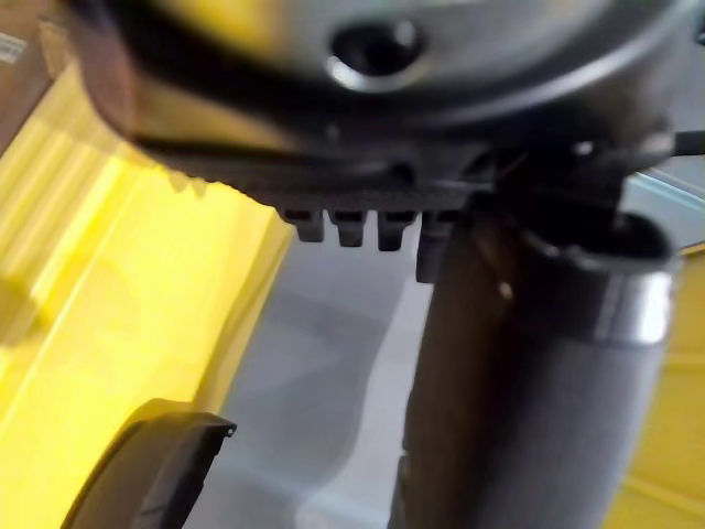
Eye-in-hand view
How far is pixel x=26, y=341 from me, looking through this camera (cm)? Answer in JSON.
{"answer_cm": 13.5}
How far is pixel x=258, y=25 from me, looking through this camera (cm)? Answer in JSON.
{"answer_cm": 4.0}
How far is pixel x=548, y=22 from me, looking through this camera (cm)? Answer in JSON.
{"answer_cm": 3.9}
How far is pixel x=107, y=352 from me, looking through this camera (cm)? Answer in JSON.
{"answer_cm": 19.0}
How far is pixel x=13, y=365 from me, looking through this camera (cm)? Answer in JSON.
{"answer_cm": 13.2}
How far is pixel x=414, y=457 from me, looking through this camera (cm)? Answer in JSON.
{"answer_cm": 6.4}
From the camera, how far is pixel x=101, y=198 (cm)? Answer in JSON.
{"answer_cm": 15.1}
